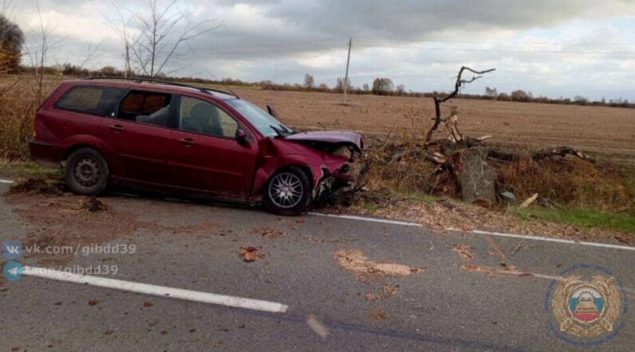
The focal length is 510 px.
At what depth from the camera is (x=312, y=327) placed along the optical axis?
12.7 feet

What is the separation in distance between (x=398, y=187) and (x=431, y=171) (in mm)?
1329

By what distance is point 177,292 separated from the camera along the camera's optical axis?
4363 millimetres

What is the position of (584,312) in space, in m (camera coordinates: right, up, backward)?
(2.38, -1.22, -4.53)

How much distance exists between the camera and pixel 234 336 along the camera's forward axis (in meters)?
3.70

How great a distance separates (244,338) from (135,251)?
86.4 inches

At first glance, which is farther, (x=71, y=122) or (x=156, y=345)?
(x=71, y=122)

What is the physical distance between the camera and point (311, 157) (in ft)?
23.5

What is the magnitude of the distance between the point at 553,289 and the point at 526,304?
22.5 inches

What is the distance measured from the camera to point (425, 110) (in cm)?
2361

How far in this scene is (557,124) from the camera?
32.9 metres

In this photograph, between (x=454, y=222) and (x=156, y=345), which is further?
(x=454, y=222)

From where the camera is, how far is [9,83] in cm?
1159

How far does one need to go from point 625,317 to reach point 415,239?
2487 millimetres

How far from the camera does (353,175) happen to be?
7.69 metres

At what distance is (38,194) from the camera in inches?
288

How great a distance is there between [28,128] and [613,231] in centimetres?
1151

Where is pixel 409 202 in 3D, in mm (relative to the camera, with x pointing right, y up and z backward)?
(1513, -442, -8359)

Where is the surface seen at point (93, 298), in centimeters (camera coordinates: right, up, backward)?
(-185, -101, -418)

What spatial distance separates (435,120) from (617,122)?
31.9 m

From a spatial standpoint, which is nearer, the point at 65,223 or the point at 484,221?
the point at 65,223

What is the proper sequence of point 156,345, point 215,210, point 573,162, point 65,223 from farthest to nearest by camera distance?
point 573,162
point 215,210
point 65,223
point 156,345

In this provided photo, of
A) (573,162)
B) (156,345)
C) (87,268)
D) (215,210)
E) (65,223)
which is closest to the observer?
(156,345)
